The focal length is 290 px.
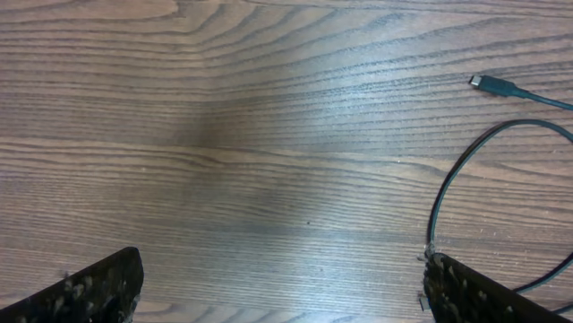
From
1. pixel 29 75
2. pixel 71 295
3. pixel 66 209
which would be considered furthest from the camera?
pixel 66 209

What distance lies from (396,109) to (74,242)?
1.093 feet

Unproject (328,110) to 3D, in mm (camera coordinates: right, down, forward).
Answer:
(36, -45, 254)

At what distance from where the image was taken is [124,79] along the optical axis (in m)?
0.255

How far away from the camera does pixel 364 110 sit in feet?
0.831

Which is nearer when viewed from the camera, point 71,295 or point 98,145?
point 71,295

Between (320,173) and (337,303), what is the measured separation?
0.135 metres

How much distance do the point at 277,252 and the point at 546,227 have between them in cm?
25.2

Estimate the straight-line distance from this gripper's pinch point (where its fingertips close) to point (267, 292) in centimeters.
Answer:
21.8

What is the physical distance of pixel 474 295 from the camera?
0.073 m

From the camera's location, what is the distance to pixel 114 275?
0.079m

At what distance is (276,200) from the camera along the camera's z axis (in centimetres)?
27.1

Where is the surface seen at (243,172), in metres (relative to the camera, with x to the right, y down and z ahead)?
(-0.040, 0.010, 0.267)

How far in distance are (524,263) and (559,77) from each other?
6.72 inches

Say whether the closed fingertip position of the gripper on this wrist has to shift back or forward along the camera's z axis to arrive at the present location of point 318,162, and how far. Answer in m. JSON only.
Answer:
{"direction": "forward", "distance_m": 0.168}

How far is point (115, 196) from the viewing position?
0.906ft

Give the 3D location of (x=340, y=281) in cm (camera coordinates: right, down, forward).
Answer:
(5.2, 11.7, 28.5)

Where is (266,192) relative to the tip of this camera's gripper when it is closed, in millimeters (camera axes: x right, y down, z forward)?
(-18, -6, 175)

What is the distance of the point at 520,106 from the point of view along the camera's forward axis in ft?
0.814

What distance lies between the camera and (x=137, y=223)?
0.921ft

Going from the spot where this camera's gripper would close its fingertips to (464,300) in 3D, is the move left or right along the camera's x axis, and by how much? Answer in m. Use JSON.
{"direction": "right", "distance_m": 0.048}

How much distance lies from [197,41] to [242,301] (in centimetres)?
24.9

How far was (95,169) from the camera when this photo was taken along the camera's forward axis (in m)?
0.272

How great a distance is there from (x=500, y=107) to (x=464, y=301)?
23.6 cm

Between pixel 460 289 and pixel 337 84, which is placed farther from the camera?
pixel 337 84

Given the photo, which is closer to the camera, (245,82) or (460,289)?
(460,289)

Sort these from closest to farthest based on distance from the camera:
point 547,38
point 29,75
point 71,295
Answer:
point 71,295
point 547,38
point 29,75
